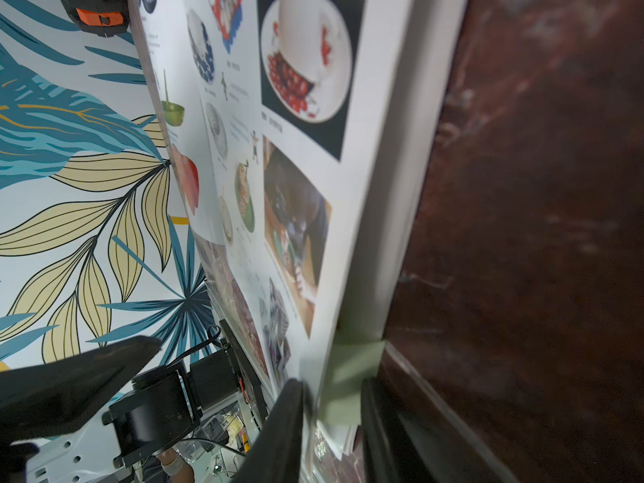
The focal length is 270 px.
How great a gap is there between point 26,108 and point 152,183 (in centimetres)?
21.4

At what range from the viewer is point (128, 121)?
567 mm

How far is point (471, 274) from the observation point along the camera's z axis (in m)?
0.051

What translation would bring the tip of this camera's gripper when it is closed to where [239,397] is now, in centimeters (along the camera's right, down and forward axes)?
(-12.0, 15.6, 29.5)

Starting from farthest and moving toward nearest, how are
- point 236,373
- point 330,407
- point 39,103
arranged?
point 39,103, point 236,373, point 330,407

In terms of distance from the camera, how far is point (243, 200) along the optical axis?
14.9 cm

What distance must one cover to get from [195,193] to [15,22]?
56.8cm

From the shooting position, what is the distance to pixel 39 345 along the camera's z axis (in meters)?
0.540

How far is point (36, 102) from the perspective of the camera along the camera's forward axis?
49.8 cm

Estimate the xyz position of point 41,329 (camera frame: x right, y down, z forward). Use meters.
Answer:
(-0.534, 0.156, 0.538)

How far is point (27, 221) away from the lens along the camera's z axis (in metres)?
0.511

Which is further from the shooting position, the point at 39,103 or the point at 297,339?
the point at 39,103

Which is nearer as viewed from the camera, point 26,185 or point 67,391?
point 67,391

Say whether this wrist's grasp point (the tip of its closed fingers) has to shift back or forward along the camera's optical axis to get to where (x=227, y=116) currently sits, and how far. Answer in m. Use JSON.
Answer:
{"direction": "forward", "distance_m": 0.043}

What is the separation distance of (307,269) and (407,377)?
0.042m

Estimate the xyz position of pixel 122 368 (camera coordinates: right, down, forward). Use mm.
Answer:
(-94, 56, 131)

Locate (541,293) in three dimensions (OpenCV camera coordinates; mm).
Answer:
(35, 8, 41)

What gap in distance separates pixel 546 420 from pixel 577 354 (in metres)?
0.015

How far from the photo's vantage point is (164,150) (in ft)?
1.980

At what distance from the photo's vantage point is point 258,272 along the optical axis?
153mm

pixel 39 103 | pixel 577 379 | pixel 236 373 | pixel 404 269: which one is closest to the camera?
pixel 577 379

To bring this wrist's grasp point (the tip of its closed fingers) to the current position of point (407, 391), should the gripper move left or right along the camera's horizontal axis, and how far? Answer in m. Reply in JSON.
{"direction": "right", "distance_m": 0.021}

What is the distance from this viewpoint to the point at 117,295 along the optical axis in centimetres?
59.3

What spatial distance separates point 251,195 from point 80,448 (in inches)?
14.23

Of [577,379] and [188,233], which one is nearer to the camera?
[577,379]

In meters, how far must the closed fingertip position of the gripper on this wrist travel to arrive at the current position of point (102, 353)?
0.101

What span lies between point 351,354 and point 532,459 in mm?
47
